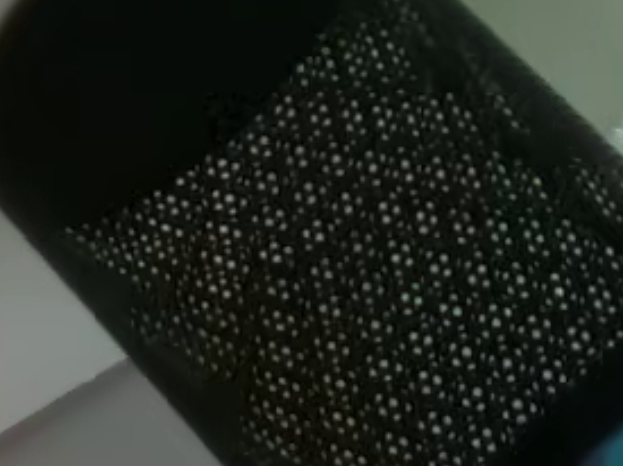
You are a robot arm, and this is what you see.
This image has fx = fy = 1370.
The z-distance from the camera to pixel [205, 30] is 19.8 cm.
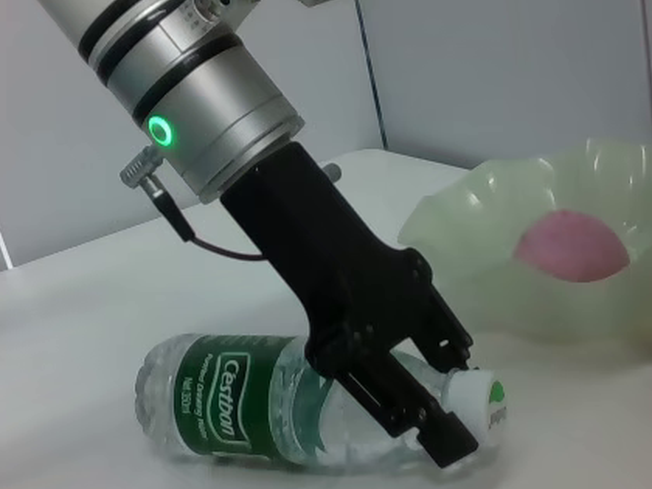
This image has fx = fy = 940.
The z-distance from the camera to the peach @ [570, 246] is 51.7 cm.
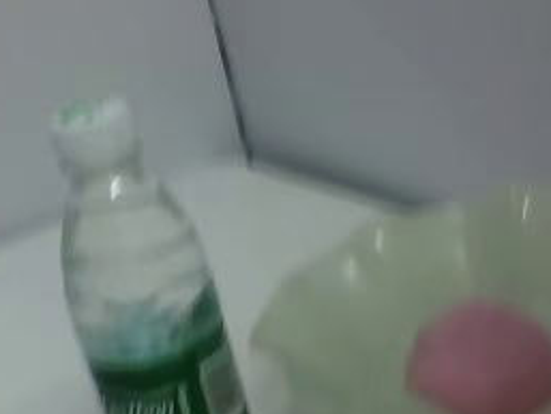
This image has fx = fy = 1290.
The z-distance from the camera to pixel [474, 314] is 54.0 cm.
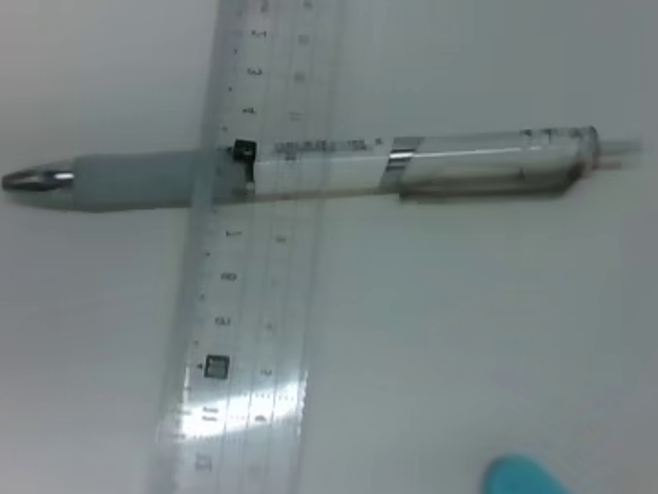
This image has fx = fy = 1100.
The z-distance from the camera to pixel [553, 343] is 24.8 cm.
